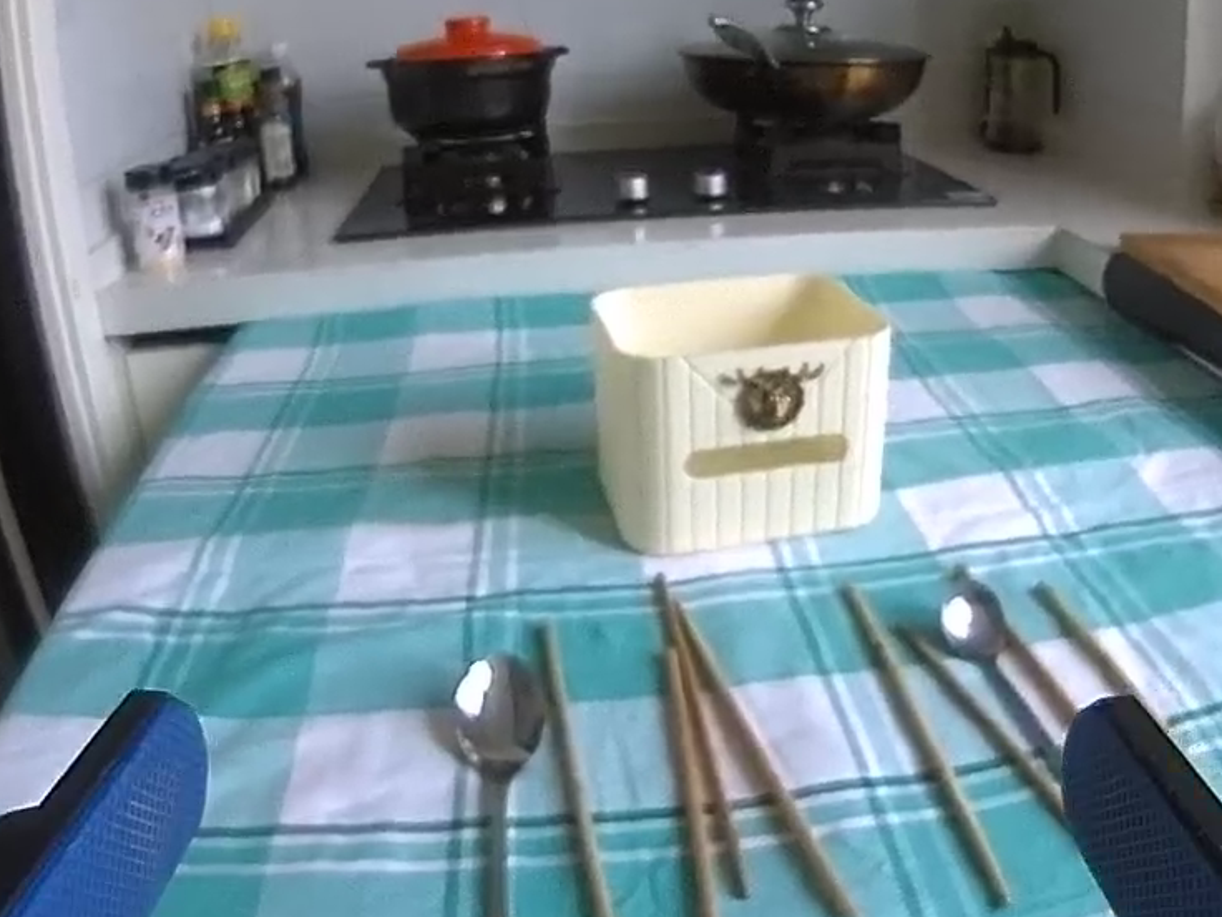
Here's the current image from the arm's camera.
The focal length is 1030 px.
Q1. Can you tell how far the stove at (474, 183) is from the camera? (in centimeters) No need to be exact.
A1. 120 centimeters

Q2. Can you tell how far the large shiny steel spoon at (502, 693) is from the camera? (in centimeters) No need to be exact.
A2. 46 centimeters

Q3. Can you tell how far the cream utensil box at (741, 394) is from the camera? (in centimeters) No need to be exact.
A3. 56 centimeters

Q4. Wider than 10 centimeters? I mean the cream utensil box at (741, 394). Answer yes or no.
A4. yes

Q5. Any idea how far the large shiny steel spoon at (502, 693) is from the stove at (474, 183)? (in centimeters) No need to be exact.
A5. 85 centimeters

